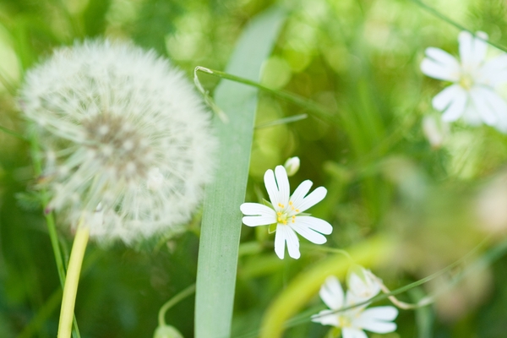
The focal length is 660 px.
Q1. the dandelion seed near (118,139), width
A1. 4.5 centimetres

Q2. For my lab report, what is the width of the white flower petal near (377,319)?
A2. 0.6 centimetres

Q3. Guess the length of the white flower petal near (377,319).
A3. 1.0 centimetres

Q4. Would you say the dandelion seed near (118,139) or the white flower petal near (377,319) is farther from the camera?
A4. the white flower petal

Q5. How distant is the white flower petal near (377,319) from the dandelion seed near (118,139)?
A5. 7.7 centimetres

